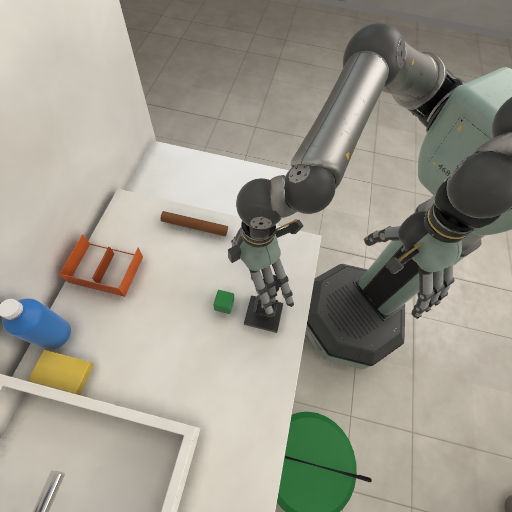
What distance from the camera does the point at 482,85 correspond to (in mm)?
705

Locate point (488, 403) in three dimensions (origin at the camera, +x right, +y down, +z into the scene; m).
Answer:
(1.247, 0.791, 1.799)

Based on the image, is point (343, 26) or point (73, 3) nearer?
point (73, 3)

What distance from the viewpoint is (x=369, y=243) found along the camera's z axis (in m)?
0.62

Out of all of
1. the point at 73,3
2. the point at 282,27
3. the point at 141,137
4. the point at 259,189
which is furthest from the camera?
the point at 282,27

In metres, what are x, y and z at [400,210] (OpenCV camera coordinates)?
(1.025, -0.323, 2.379)

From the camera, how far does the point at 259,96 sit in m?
2.87

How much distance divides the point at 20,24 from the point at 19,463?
0.96 m

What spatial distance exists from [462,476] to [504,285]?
117.6cm

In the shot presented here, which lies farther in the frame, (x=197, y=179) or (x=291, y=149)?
(x=291, y=149)

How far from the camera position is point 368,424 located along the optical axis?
1.72 m

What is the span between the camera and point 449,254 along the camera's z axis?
467 millimetres

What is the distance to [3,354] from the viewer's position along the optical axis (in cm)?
85.4

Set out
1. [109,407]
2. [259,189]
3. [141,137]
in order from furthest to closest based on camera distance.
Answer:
[141,137] > [109,407] > [259,189]

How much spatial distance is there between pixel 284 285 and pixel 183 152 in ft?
3.10

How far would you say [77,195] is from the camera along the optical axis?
999mm

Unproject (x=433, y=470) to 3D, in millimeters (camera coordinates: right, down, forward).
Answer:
(866, 1047, 1637)

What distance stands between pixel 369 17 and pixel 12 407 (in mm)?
4403

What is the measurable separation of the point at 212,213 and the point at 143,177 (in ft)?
1.20

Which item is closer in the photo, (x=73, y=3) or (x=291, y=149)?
(x=73, y=3)

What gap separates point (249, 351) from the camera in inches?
36.96

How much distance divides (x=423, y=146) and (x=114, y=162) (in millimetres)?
962

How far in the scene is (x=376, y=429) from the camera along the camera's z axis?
1.71 m
